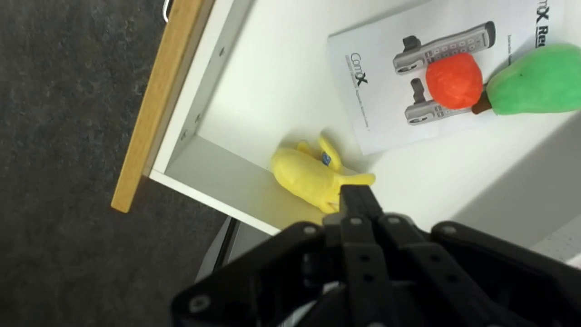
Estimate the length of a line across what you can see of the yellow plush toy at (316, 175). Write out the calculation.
Physical size ≈ 7.0 cm
Opposite edges: (300, 197), (336, 151)
Size in pixels = √((336 - 300)² + (197 - 151)²) = 58 px
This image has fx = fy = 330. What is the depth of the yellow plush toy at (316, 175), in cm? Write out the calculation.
Depth = focal length × physical size / size in pixels = 330 × 7.0 / 58 = 39.8 cm
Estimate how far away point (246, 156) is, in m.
0.44
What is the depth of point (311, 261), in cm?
12.0
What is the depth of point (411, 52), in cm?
34.0
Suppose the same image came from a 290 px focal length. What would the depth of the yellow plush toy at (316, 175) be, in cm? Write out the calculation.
Depth = focal length × physical size / size in pixels = 290 × 7.0 / 58 = 35.0 cm
